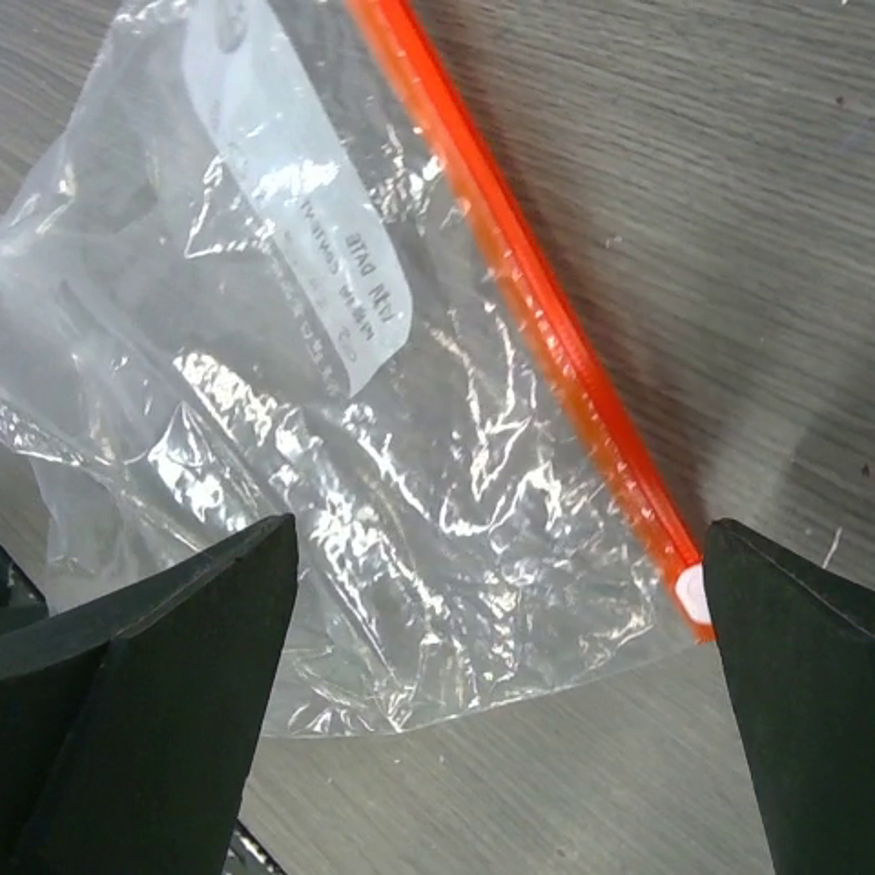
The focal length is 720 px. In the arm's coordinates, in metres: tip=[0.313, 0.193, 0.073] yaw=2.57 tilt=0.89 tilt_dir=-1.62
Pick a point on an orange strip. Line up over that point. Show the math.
Orange strip: at (394, 35)
Spot straight below the gripper: (610, 486)
Error right in the picture: about -0.060 m
Error up in the picture: about 0.125 m
Picture right, in the arm's axes = (cos(yaw), sin(yaw)) = (cos(2.57), sin(2.57)) = (-0.841, 0.541)
Picture up, in the arm's axes = (-sin(yaw), cos(yaw)) = (-0.541, -0.841)
Move = error right * picture right + error up * picture up = -0.060 * (-0.841, 0.541) + 0.125 * (-0.541, -0.841) = (-0.017, -0.138) m
New position = tip + move = (0.313, 0.193) + (-0.017, -0.138) = (0.296, 0.055) m
Distance to move = sqrt((-0.017)^2 + (-0.138)^2) = 0.139 m
Lined up before moving (within 0.02 m)? 0.139 >= 0.02, so no
